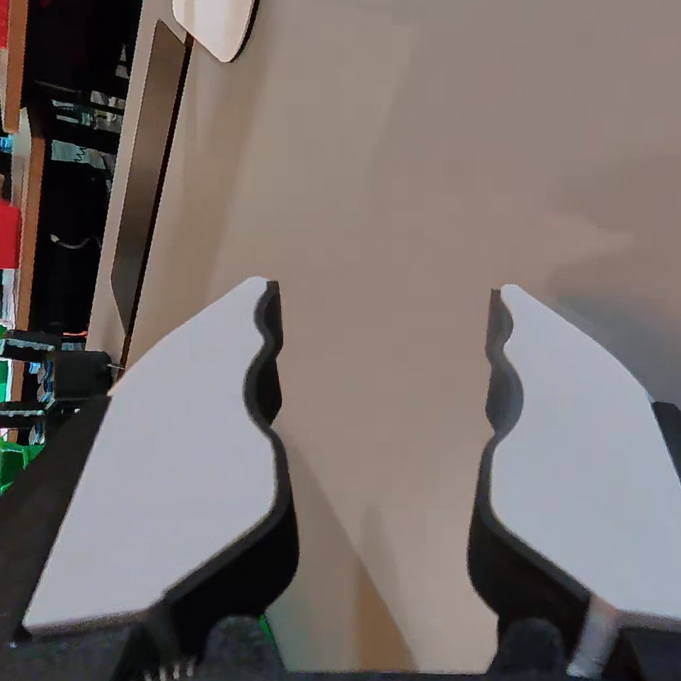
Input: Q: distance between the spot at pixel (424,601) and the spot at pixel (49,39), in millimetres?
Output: roughly 1868 mm
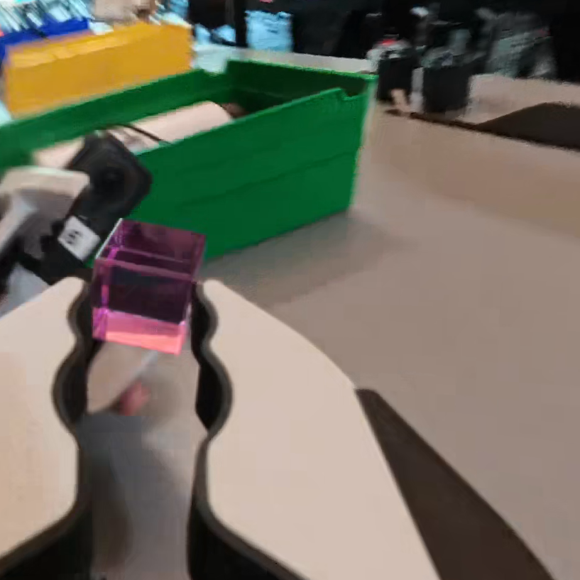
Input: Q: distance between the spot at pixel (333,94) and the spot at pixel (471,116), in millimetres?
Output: roughly 297 mm
